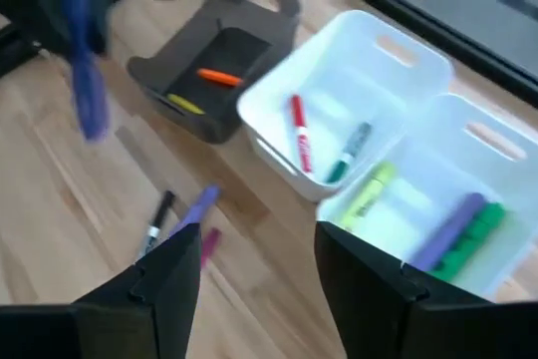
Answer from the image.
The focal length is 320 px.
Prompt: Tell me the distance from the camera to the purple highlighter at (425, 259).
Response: 314 mm.

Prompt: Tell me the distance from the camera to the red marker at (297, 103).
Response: 410 mm.

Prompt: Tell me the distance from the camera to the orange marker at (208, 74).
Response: 443 mm.

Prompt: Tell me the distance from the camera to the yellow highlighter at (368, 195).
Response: 348 mm.

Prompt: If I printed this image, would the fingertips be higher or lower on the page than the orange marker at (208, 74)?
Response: Lower.

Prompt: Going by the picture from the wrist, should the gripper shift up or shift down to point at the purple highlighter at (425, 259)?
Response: Down.

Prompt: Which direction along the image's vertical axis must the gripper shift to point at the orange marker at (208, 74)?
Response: Up.

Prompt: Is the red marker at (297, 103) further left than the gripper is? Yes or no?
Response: No.

